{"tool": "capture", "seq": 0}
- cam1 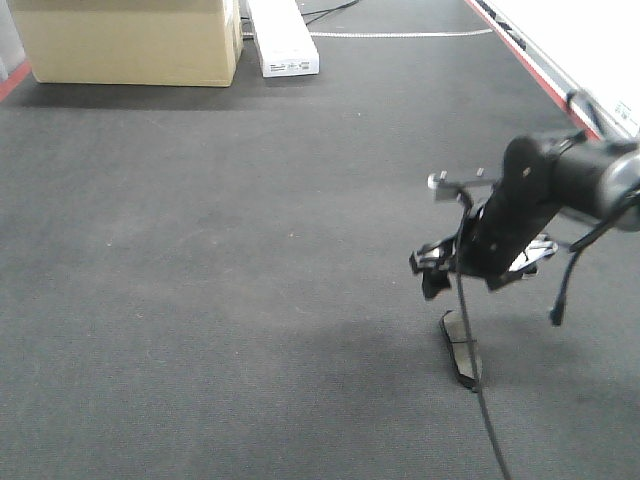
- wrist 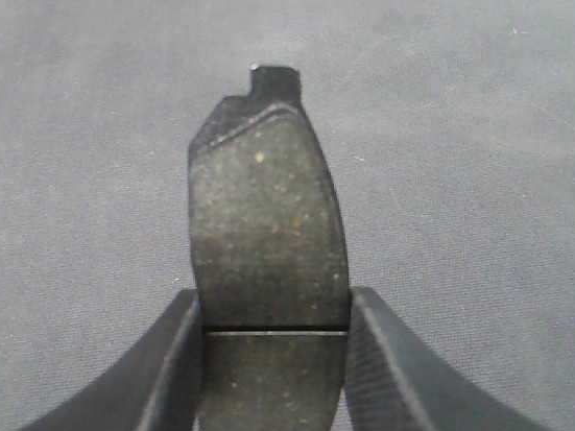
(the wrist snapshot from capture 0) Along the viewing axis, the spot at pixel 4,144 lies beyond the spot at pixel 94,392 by 43.6 cm.
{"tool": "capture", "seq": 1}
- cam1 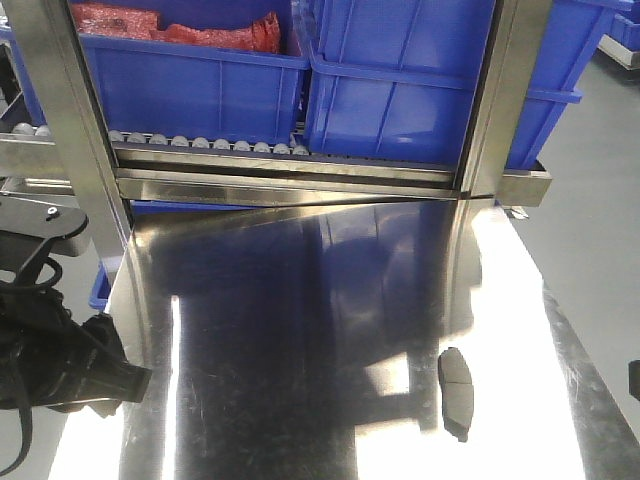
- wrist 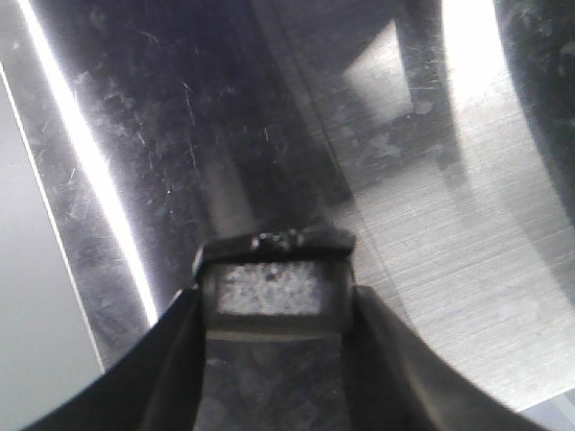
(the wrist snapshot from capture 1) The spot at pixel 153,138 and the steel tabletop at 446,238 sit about 18.4 cm from each other.
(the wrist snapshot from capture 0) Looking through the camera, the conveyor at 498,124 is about 49.6 cm away.
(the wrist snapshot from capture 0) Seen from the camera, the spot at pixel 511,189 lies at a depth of 45.4 cm.
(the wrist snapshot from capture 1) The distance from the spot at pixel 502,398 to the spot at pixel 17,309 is 101.7 cm.
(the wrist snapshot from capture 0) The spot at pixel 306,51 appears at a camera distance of 57.5 cm.
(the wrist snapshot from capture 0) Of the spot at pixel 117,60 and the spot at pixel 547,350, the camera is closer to the spot at pixel 547,350.
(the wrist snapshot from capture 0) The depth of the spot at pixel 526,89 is 52.0 cm.
